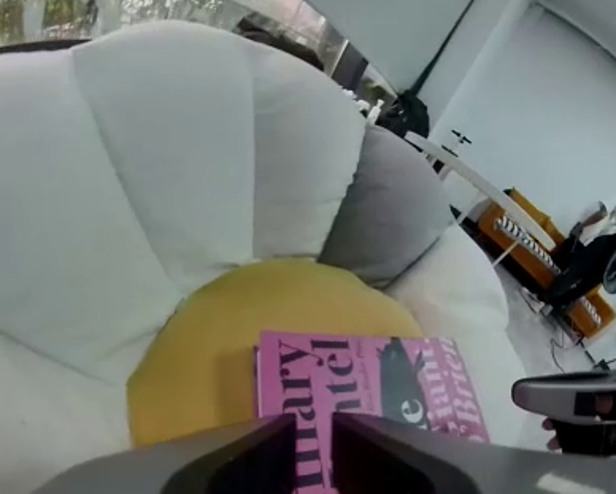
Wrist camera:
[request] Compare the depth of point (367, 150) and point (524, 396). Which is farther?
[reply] Point (367, 150).
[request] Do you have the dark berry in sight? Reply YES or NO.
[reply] NO.
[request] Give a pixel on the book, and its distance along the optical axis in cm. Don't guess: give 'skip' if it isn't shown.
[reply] (361, 383), 17.2 centimeters
